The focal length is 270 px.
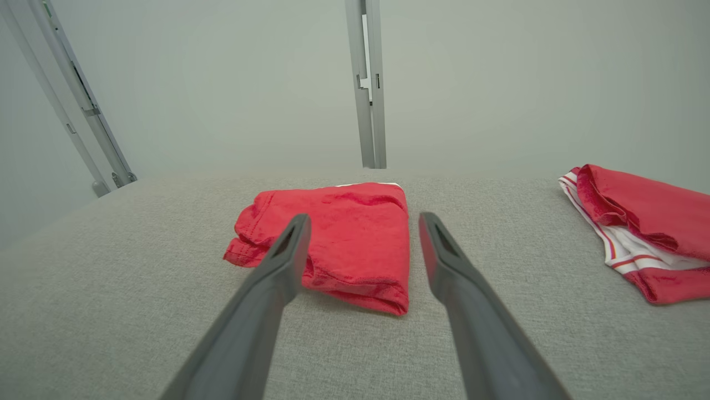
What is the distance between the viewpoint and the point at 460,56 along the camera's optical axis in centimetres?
64.2

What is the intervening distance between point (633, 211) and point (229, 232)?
1.497 feet

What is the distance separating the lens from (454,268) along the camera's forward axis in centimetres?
8.1

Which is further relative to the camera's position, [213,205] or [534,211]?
[213,205]

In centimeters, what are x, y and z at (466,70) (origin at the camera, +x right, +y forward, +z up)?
(26.0, 65.3, 30.3)

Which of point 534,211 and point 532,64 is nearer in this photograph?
point 534,211

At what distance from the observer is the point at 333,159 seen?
0.868 metres

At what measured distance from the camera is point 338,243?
24.6cm

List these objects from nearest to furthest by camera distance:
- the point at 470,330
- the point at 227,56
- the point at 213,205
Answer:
the point at 470,330 → the point at 213,205 → the point at 227,56

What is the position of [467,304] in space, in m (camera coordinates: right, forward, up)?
(0.029, 0.071, -0.027)

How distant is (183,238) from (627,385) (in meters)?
0.453

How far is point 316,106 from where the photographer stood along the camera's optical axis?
79.8 centimetres

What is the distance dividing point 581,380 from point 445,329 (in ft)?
0.297

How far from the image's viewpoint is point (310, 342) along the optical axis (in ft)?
0.724

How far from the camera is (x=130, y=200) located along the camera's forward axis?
50.6 centimetres

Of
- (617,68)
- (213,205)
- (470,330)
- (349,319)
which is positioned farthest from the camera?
(617,68)

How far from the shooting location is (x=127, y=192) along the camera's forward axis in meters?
0.551

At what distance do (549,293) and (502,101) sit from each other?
569mm

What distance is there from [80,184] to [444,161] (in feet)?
4.244

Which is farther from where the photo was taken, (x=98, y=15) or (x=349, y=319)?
(x=98, y=15)

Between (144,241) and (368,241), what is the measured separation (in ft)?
1.050

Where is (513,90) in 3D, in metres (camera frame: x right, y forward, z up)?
(0.371, 0.650, 0.255)

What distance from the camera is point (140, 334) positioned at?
24.6 cm
